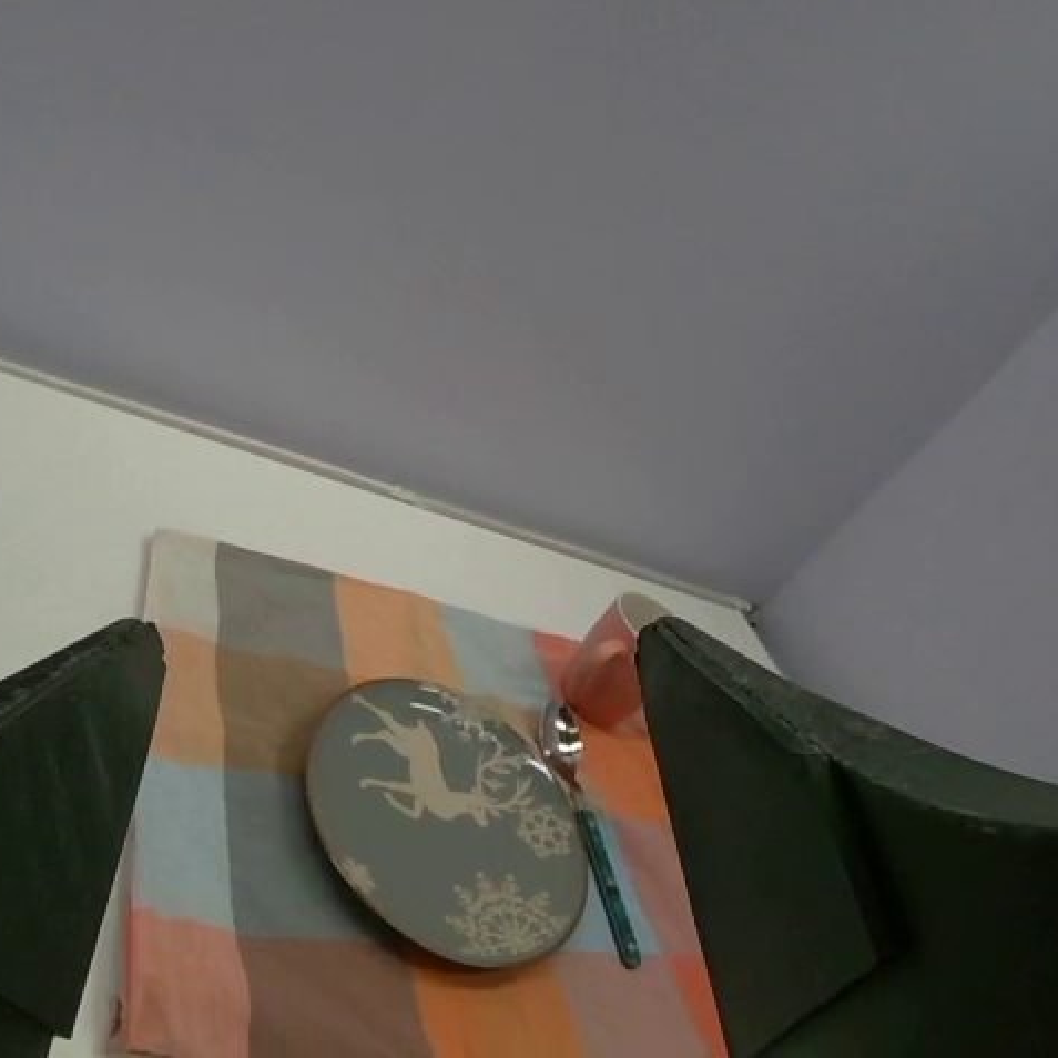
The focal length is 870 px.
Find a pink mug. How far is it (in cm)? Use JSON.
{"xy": [597, 679], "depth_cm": 72.0}
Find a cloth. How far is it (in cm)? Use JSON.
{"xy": [258, 957], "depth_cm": 44.2}
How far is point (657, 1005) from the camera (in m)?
0.553
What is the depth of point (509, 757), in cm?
64.4
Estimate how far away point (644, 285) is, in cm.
80.0
